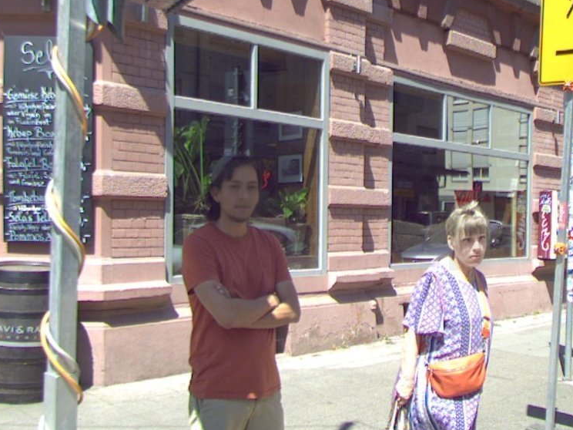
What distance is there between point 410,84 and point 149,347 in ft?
17.3

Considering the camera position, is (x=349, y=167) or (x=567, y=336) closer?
(x=349, y=167)

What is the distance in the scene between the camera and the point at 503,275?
10.8m

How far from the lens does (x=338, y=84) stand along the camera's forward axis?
824cm

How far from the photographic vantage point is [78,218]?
6199 millimetres

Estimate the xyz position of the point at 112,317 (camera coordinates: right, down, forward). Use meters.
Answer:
(-1.40, 0.80, 6.28)

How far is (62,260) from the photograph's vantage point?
6.21 meters

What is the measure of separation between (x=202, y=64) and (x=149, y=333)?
6590mm

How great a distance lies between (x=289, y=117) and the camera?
7.72m

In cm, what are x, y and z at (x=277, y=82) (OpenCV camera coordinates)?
(-9, -141, 851)

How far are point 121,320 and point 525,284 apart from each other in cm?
675

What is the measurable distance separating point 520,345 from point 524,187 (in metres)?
3.64

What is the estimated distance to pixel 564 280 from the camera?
467 inches

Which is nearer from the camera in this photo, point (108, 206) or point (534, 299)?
point (108, 206)

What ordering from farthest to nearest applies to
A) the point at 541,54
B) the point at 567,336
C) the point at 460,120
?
1. the point at 460,120
2. the point at 567,336
3. the point at 541,54

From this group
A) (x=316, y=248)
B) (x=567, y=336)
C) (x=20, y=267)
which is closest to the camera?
(x=20, y=267)

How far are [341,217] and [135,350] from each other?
281 cm

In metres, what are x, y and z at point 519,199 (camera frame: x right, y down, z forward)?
(3.60, -0.23, 11.62)

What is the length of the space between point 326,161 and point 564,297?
5.74 metres

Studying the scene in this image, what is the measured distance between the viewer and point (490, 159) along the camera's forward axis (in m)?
12.1

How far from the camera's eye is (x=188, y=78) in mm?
13403

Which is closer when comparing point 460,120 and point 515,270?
point 515,270

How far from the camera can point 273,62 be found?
28.1 feet
